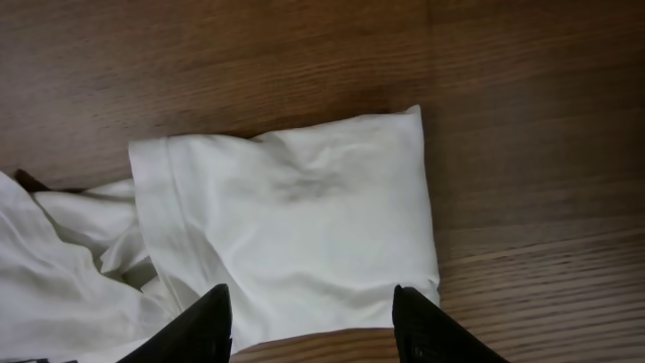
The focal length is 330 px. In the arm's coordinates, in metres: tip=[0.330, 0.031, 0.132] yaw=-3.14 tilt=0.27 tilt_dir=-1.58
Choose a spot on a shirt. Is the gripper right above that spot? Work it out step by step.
Shirt: pixel (292, 222)
Where the gripper would land: (320, 202)
Offset right in the picture ≈ -0.018 m
Offset up in the picture ≈ -0.014 m
Picture right, in the arm's axes = (cos(yaw), sin(yaw)) = (cos(-3.14), sin(-3.14)) = (-1.000, -0.002)
Picture up, in the arm's axes = (-sin(yaw), cos(yaw)) = (0.002, -1.000)
Move = offset right × picture right + offset up × picture up = -0.018 × (-1.000, -0.002) + (-0.014) × (0.002, -1.000) = (0.018, 0.014) m
Target = tip + move = (0.330, 0.031) + (0.018, 0.014) = (0.348, 0.045) m
Distance to move = √(0.018² + 0.014²) = 0.023 m
Lined up (within 0.02 m)? 0.023 ≥ 0.02, so no
